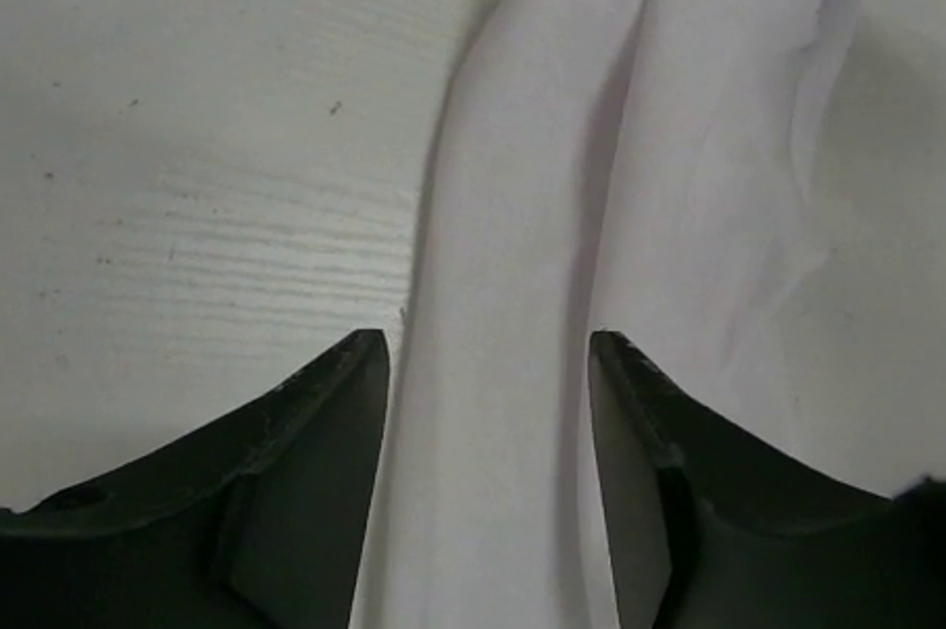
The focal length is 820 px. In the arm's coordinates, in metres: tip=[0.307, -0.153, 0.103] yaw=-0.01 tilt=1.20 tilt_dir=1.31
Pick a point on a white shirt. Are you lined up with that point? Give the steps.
White shirt: pixel (694, 165)
Spot straight below the gripper: (316, 386)
Error right in the image ~ 0.144 m
Error up in the image ~ 0.090 m
Image right, in the arm's axes = (cos(yaw), sin(yaw)) = (cos(-0.01), sin(-0.01)) = (1.000, -0.010)
Image up, in the arm's axes = (-sin(yaw), cos(yaw)) = (0.010, 1.000)
Move = error right * image right + error up * image up = 0.144 * (1.000, -0.010) + 0.090 * (0.010, 1.000) = (0.145, 0.089) m
Target = tip + move = (0.307, -0.153) + (0.145, 0.089) = (0.452, -0.064) m
Distance to move = sqrt(0.145**2 + 0.089**2) = 0.170 m
Lined up (within 0.02 m)? 0.170 >= 0.02, so no
